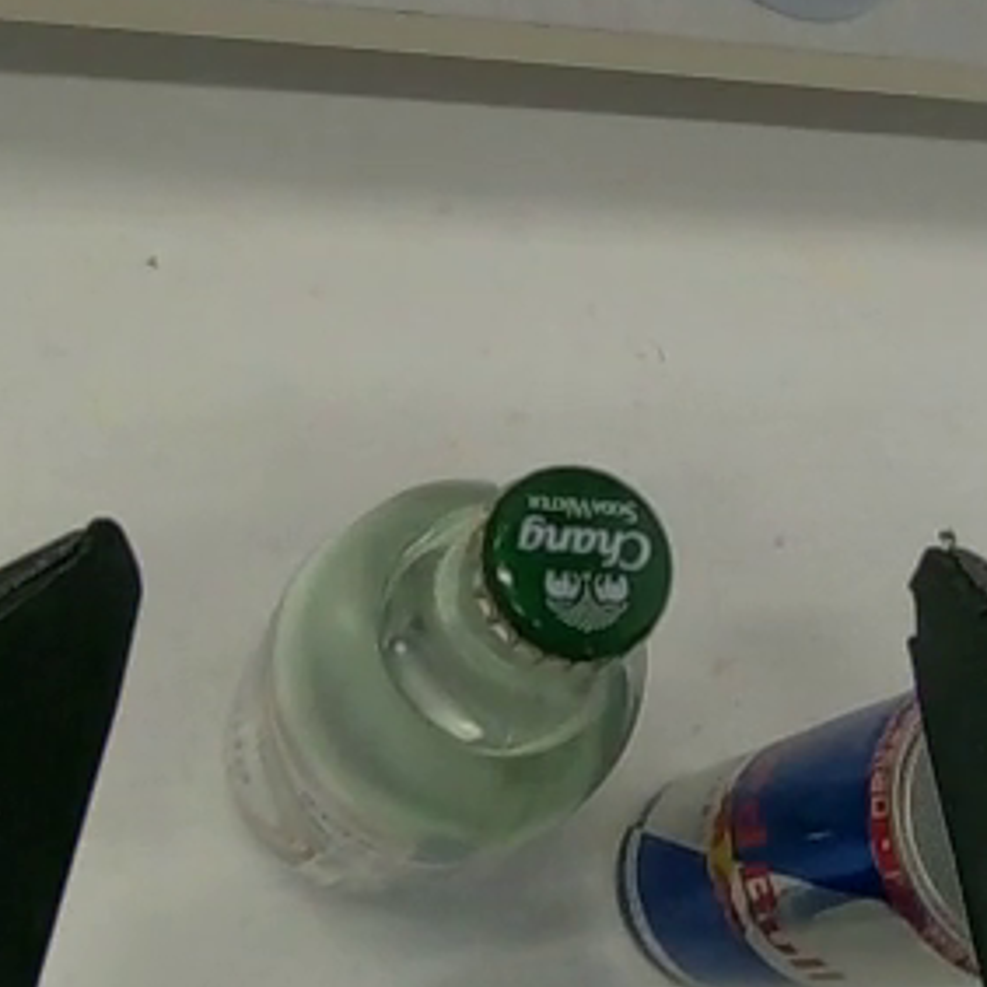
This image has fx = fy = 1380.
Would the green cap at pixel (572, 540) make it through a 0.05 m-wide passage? yes
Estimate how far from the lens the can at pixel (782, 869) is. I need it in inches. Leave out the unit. 10.1
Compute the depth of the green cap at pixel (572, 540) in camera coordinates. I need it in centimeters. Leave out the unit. 18.3
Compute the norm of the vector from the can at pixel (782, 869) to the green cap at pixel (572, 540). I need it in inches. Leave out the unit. 4.2
